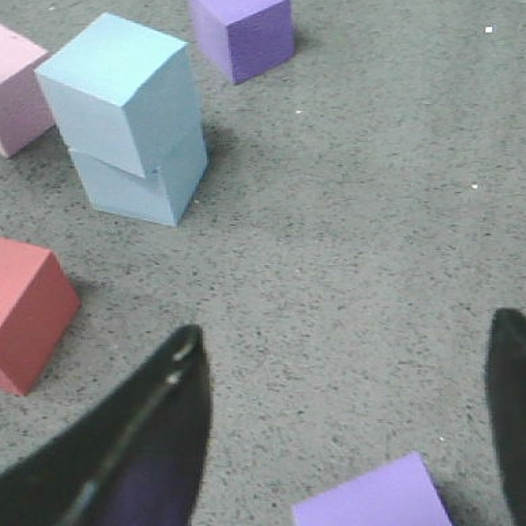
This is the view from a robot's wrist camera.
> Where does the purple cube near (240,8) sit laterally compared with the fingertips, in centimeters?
8.4 cm to the left, roughly.
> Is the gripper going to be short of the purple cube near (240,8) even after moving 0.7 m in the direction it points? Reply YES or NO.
NO
